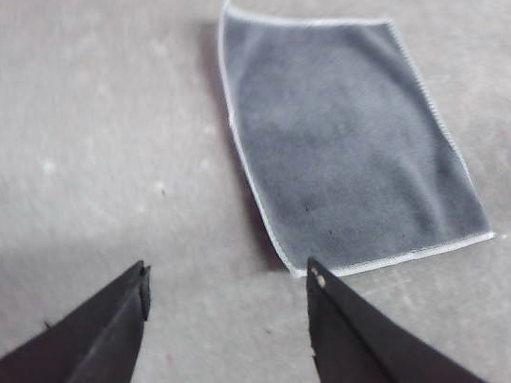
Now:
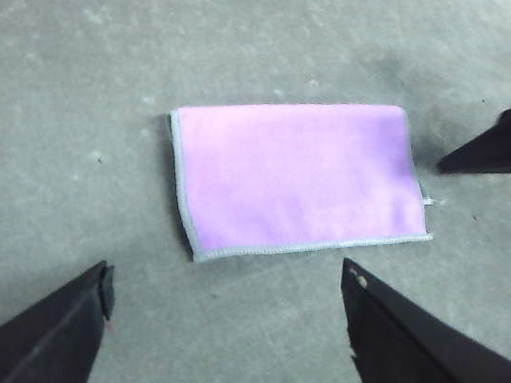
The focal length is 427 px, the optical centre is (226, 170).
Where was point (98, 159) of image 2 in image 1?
[162, 191]
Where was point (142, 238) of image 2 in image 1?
[201, 270]
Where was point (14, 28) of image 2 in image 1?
[87, 60]
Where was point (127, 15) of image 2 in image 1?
[191, 43]
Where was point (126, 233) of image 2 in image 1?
[187, 265]
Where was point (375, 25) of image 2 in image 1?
[441, 44]
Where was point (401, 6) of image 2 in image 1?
[469, 21]
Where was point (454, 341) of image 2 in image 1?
on the gripper
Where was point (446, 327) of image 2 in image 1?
on the gripper
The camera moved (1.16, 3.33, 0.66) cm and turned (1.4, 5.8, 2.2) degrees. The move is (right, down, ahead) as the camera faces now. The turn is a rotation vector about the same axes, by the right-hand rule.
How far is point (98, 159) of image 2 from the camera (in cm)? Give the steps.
Same point in image 1: (162, 191)
Lens distortion: small
With the camera's turn undone = (162, 191) rotated by (-1.4, -5.8, -2.2) degrees = (118, 205)
Parallax in y = 205 - 159 = 46 px
Pixels from centre = 205 - 170 = 35 px
Depth = (focal length · move down - pixels from centre · move ahead) / parallax = (427 · 3.33 - 35 · 0.66) / 46 = (1421.91 - 23.1) / 46 = 1398.81 / 46 = 30.4 cm
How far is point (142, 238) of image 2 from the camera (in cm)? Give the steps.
Same point in image 1: (201, 270)
Lens distortion: small
With the camera's turn undone = (201, 270) rotated by (-1.4, -5.8, -2.2) degrees = (161, 284)
Parallax in y = 284 - 238 = 46 px
Pixels from centre = 284 - 170 = 114 px
Depth = (focal length · move down - pixels from centre · move ahead) / parallax = (427 · 3.33 - 114 · 0.66) / 46 = (1421.91 - 75.24) / 46 = 1346.67 / 46 = 29.3 cm
